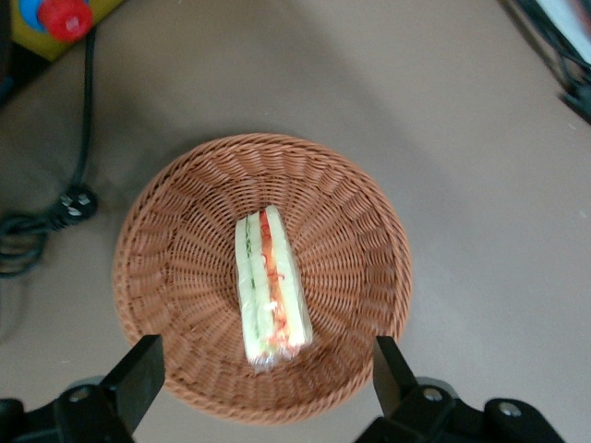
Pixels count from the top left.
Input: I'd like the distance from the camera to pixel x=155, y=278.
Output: approximately 37.7cm
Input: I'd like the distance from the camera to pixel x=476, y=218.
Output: approximately 40.6cm
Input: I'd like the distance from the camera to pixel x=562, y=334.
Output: approximately 42.4cm
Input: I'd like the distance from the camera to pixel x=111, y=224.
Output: approximately 38.9cm
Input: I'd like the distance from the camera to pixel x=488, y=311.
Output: approximately 41.8cm
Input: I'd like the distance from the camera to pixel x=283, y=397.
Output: approximately 37.4cm
